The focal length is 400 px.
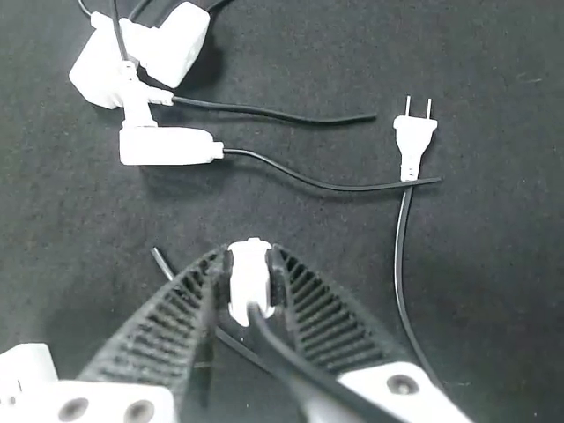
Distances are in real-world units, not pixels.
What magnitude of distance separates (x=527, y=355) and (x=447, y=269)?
58 millimetres

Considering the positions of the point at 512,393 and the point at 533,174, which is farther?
the point at 533,174

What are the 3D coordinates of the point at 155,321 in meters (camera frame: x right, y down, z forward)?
(-0.029, 0.028, 0.096)

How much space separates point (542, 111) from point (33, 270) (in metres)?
0.322

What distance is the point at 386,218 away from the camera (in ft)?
0.767

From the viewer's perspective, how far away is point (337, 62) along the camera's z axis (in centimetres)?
26.5

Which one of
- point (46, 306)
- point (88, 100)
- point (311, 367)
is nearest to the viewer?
point (311, 367)

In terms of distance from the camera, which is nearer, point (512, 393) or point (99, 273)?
point (512, 393)

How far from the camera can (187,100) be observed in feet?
0.848

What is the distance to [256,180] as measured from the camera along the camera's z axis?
0.245 m

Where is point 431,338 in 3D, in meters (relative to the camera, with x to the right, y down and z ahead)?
(0.082, 0.071, 0.215)

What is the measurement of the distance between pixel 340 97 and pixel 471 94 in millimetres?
81

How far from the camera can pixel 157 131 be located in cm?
22.7

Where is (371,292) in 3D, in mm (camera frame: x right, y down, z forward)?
(53, 48, 223)

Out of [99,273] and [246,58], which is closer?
[99,273]

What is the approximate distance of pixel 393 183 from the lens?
0.778 ft

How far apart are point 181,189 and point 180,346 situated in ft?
0.551

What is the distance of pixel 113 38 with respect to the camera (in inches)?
9.55

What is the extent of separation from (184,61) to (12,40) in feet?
0.467

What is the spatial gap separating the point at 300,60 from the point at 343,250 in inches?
5.12

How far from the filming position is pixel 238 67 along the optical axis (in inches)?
10.56

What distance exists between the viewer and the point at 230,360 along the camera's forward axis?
217 mm

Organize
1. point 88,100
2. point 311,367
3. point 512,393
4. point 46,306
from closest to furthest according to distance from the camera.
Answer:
1. point 311,367
2. point 512,393
3. point 46,306
4. point 88,100
